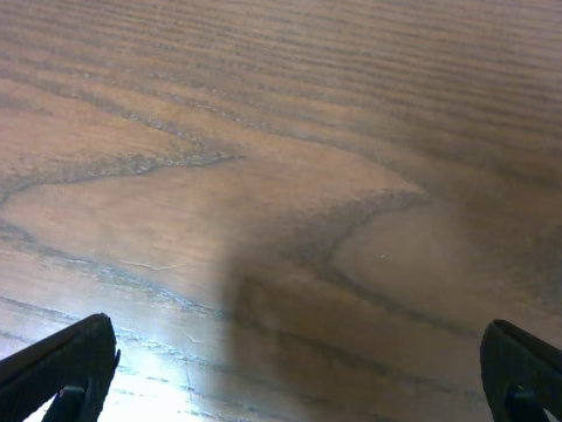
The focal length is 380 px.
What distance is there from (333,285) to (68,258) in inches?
4.15

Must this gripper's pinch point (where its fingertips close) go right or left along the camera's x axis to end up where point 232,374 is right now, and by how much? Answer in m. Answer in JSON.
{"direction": "left", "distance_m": 0.021}

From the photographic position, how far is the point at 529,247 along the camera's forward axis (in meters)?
0.15

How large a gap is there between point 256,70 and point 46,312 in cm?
13.2

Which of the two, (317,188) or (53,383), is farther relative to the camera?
(317,188)

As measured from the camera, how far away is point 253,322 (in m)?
0.14

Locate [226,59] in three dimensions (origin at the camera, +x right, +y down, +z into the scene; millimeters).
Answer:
(-25, -70, 175)

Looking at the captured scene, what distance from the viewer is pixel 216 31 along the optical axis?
179mm

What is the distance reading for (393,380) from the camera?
0.14 meters

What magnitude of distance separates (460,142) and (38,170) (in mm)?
181

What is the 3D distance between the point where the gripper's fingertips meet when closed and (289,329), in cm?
5.0

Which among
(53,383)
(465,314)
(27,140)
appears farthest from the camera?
(27,140)

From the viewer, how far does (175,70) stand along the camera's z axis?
0.571ft

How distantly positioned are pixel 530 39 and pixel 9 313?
25.4 cm

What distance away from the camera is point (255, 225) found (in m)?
0.15

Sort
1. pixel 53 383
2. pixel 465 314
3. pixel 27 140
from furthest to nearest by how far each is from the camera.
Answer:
pixel 27 140 > pixel 465 314 > pixel 53 383

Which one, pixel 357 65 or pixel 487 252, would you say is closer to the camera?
pixel 487 252

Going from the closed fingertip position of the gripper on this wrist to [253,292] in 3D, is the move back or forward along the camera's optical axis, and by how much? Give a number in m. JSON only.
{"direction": "forward", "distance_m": 0.053}

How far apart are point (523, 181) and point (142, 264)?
0.16m

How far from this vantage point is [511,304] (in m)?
0.14

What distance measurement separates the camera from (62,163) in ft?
0.54

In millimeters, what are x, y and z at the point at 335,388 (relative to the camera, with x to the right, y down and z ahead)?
(20, 65, 138)

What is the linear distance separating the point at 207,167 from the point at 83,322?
0.09 m

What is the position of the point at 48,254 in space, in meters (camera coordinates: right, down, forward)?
(-0.093, 0.018, 0.154)

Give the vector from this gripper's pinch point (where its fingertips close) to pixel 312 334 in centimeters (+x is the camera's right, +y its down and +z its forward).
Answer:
(0.8, 1.2, 4.8)

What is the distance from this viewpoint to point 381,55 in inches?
6.80
